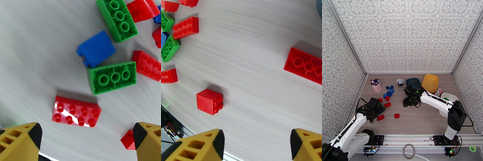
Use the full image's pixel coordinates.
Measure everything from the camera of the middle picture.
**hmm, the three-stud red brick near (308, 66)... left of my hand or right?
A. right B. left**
A.

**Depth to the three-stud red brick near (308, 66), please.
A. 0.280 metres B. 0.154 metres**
B.

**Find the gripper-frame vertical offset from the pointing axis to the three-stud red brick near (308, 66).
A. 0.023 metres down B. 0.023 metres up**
B.

